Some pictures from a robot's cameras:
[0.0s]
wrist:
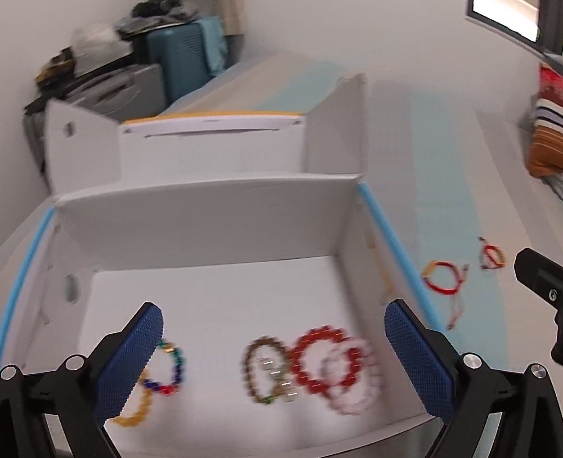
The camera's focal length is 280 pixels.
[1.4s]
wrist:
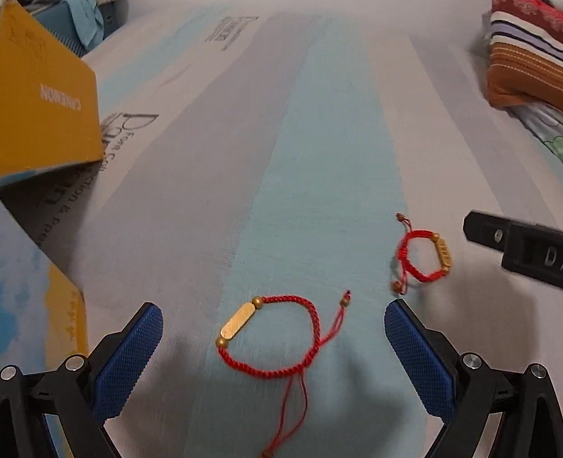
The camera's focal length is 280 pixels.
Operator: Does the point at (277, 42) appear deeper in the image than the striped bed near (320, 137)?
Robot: Yes
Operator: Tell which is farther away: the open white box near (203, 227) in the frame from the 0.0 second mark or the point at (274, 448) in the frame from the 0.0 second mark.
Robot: The open white box near (203, 227) in the frame from the 0.0 second mark
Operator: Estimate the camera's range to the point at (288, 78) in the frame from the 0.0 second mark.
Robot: 90.1 cm
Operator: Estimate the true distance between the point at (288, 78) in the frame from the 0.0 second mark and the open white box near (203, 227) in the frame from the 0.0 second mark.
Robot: 82.6 cm
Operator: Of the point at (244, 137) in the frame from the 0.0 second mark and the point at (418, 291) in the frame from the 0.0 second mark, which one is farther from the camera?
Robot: The point at (244, 137) in the frame from the 0.0 second mark
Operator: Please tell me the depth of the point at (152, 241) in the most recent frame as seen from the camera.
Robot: 20.9 cm
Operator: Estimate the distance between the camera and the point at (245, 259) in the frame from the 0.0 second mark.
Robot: 33.4 cm
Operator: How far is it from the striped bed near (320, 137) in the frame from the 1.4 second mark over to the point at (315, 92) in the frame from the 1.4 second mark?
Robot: 13.8 cm
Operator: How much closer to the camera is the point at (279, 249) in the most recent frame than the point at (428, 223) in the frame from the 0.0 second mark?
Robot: 20.8 cm
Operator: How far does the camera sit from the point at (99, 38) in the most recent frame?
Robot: 66.4 cm
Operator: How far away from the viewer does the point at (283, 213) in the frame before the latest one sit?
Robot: 29.3 cm
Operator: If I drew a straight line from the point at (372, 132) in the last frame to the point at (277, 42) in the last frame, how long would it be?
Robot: 40.8 cm
